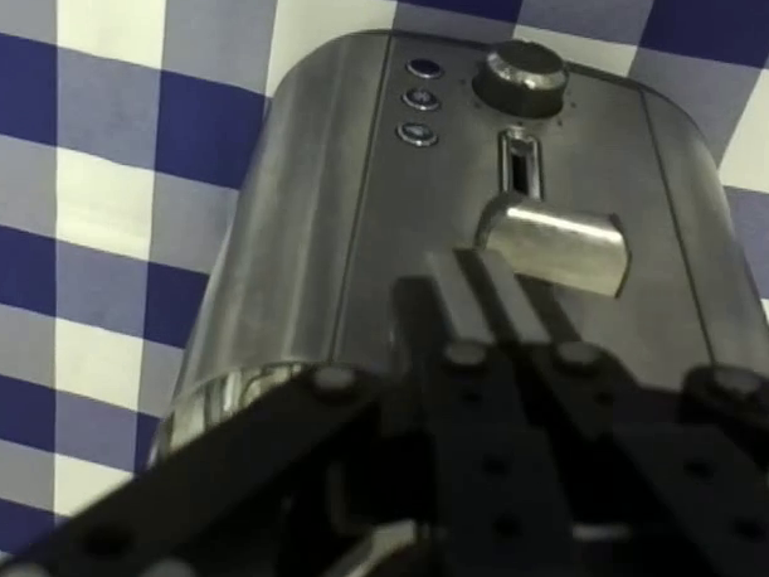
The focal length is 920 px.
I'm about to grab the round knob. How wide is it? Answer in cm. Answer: approximately 2.5 cm
